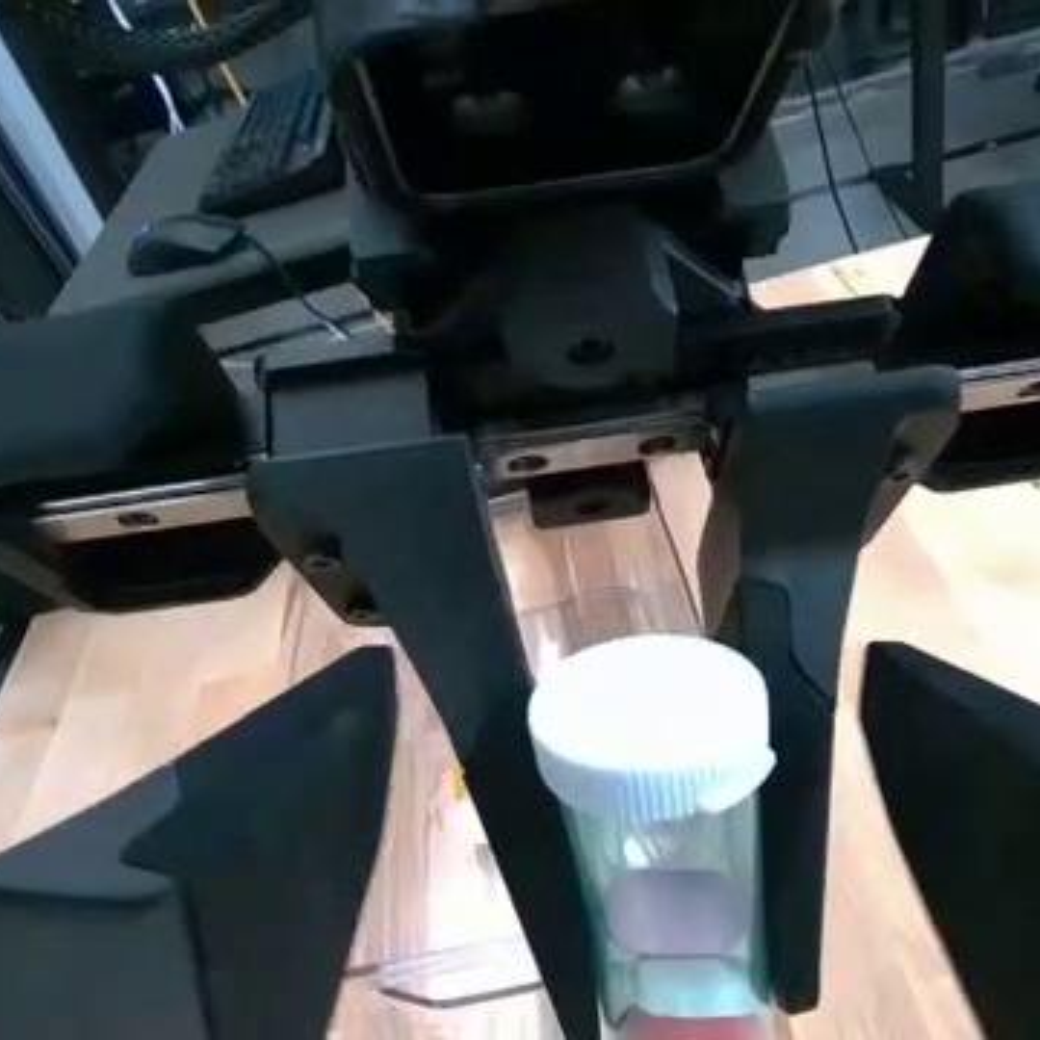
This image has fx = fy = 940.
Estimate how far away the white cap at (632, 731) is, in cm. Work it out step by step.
Real span ≈ 2.7 cm
Endpoints: (536, 749), (766, 708)
Span in the image = √((766 - 536)² + (749 - 708)²) = 234 px
Depth = focal length × real span / span in the image = 940 × 2.7 / 234 = 10.8 cm
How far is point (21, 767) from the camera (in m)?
0.511
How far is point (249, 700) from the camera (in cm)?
50.9
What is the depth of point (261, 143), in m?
1.038
